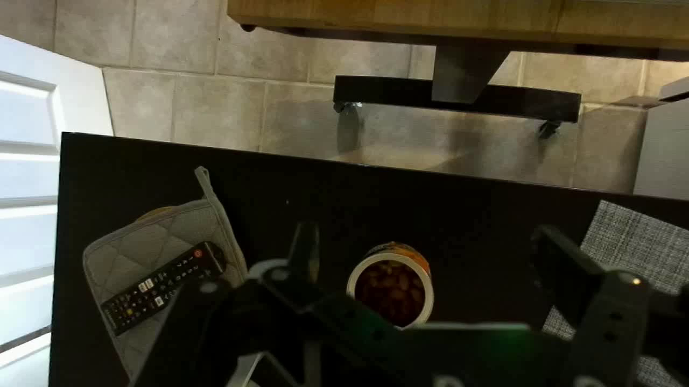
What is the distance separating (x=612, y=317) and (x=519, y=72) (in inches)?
45.30

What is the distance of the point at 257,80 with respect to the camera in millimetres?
1257

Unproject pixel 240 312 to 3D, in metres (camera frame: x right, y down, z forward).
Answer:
(-0.029, 0.032, 0.109)

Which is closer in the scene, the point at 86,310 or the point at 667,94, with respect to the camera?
the point at 86,310

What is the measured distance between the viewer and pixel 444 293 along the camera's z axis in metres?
0.440

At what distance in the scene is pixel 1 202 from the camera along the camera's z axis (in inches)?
39.34

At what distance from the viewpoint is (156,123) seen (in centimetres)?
134.2

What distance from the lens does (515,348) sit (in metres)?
0.089

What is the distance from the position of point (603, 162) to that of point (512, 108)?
1.000ft

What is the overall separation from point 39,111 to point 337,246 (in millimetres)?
1135

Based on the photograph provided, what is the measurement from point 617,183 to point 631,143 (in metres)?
0.111

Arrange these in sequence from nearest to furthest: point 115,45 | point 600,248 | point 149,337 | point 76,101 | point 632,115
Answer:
point 600,248 → point 149,337 → point 632,115 → point 76,101 → point 115,45

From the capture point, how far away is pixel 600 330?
0.282ft

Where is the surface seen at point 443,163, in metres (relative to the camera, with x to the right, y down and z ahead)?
(0.278, -0.092, 1.140)

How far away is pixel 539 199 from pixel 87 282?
0.572 metres

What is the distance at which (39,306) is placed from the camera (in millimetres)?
1048

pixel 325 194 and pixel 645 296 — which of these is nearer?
pixel 645 296

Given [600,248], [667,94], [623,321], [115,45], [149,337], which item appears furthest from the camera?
[115,45]

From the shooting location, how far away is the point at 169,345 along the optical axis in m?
0.086

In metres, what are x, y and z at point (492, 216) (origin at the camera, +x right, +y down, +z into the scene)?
(0.156, 0.023, 0.425)

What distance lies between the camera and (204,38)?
50.79 inches

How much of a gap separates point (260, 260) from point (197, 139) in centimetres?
95.8

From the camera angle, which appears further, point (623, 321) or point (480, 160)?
point (480, 160)
